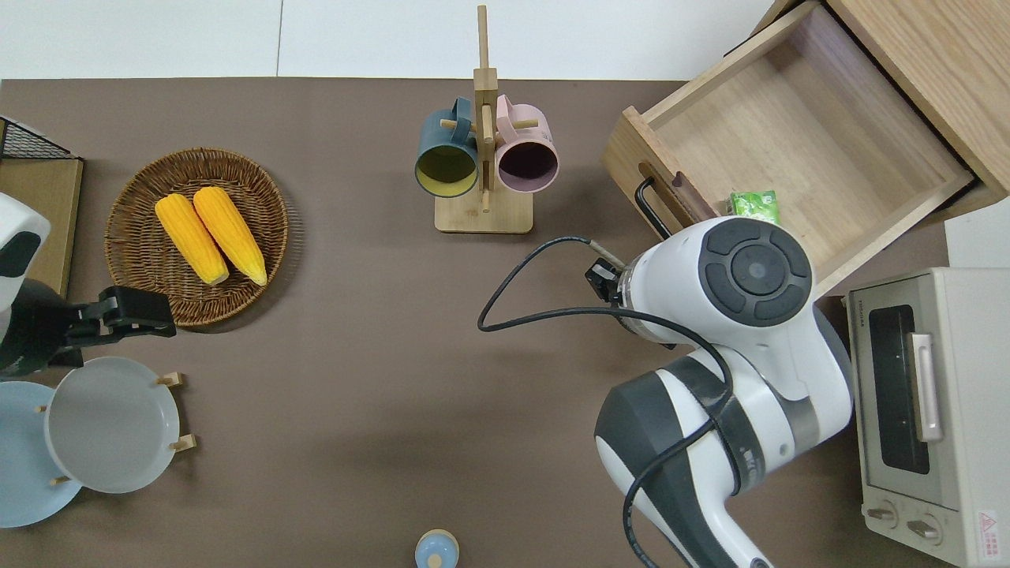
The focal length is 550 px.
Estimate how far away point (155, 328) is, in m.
0.48
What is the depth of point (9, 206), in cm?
34.6
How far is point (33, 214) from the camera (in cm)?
35.0
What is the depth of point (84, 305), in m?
0.42
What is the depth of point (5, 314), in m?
0.35
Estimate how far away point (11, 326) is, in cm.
36.4
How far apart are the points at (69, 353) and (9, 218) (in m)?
0.22
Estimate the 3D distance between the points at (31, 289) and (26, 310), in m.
0.02
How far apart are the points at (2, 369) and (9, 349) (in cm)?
2.4
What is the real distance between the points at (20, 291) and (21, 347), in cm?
3.8
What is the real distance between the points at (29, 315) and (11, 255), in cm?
5.5
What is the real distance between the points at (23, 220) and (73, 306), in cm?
9.7
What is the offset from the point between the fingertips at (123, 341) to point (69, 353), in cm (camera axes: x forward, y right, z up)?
-1.3, -4.0, -1.0
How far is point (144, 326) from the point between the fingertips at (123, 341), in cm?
7.2
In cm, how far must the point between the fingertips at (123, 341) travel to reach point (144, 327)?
7.3
